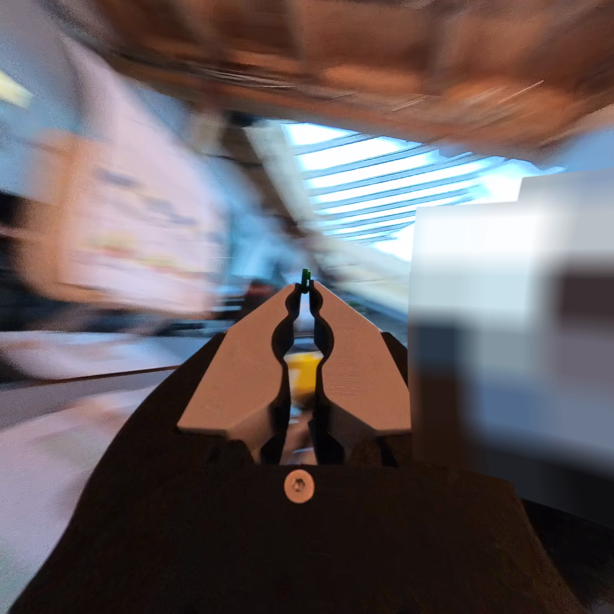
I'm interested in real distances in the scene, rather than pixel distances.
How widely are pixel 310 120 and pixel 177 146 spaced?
2.848 metres

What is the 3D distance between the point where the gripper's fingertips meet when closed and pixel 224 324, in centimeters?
405.5

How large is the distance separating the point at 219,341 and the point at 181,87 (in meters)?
4.456

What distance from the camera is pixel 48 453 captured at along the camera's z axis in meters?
0.259

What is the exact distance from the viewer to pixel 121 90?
0.457m

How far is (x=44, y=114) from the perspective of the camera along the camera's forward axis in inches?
124.60

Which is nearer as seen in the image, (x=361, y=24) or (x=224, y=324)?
(x=361, y=24)

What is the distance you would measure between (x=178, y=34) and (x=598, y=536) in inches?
193.39

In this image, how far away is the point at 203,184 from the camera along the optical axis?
2.013 feet

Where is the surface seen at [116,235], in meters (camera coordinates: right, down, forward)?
(-0.302, -0.114, 0.408)

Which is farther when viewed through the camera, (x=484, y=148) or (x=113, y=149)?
(x=484, y=148)

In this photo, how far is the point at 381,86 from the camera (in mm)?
2500

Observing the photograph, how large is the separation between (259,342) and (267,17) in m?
3.750

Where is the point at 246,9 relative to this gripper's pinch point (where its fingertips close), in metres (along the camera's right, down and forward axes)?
(-0.594, -2.886, 2.360)

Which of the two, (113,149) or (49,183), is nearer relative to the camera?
(49,183)

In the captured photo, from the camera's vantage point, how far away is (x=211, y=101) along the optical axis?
308.7 centimetres

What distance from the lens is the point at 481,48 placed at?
2.045m

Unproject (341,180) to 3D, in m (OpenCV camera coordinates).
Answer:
(0.616, -2.282, 4.660)

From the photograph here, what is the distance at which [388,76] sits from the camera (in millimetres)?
2475

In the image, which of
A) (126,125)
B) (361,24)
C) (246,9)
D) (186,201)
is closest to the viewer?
(126,125)

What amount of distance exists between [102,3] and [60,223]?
4775mm

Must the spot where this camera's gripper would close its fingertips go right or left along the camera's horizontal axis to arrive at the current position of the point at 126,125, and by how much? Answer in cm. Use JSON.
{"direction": "left", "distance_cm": 30.2}

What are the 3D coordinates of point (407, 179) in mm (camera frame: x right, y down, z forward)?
(1606, -2034, 4101)

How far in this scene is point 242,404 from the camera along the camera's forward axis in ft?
0.229

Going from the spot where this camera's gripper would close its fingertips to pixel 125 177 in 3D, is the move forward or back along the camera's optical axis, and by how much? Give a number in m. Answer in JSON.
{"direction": "forward", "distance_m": 0.267}

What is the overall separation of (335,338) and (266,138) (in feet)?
15.483

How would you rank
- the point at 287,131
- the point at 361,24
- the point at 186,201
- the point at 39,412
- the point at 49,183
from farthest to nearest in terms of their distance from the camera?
1. the point at 287,131
2. the point at 361,24
3. the point at 186,201
4. the point at 49,183
5. the point at 39,412
